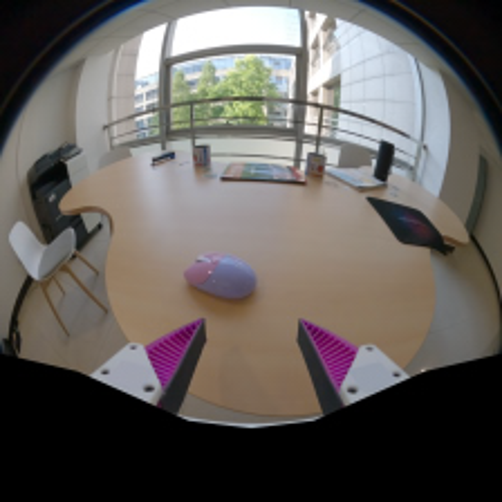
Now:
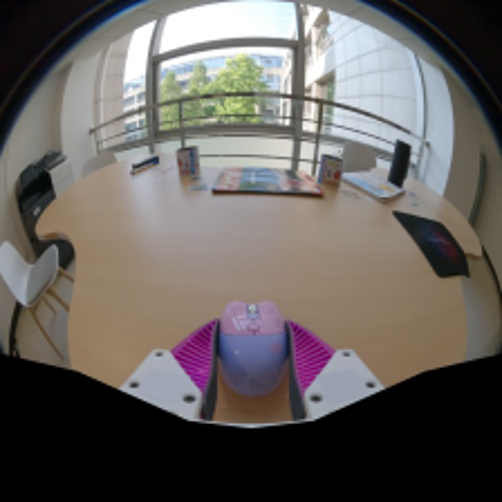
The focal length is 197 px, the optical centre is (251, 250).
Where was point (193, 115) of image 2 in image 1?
[203, 116]
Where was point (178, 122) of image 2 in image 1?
[189, 122]
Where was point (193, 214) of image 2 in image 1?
[206, 192]
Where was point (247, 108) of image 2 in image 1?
[255, 110]
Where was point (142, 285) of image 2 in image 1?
[170, 230]
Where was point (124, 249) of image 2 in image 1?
[155, 212]
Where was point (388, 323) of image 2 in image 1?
[341, 259]
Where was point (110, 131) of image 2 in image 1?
[123, 128]
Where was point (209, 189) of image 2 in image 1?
[218, 177]
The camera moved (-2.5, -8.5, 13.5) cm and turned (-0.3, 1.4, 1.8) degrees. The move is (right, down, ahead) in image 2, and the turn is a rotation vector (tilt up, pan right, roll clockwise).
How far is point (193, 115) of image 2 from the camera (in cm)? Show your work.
Same point in image 1: (203, 116)
Lens distortion: too large to triangulate
Depth ≈ 150.3 cm
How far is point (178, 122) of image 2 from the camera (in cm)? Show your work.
Same point in image 1: (189, 122)
Lens distortion: too large to triangulate
Depth ≈ 156.6 cm
